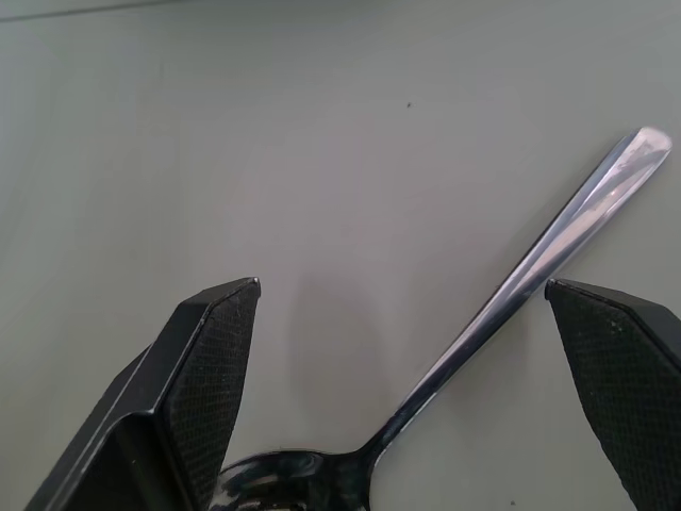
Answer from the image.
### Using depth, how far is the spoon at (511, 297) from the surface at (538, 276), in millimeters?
10 mm

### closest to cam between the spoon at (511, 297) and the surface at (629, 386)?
the surface at (629, 386)

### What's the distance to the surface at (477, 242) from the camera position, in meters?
0.120 m

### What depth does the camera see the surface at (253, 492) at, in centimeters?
10.4 cm

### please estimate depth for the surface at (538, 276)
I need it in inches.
4.4 in

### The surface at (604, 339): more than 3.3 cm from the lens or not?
yes

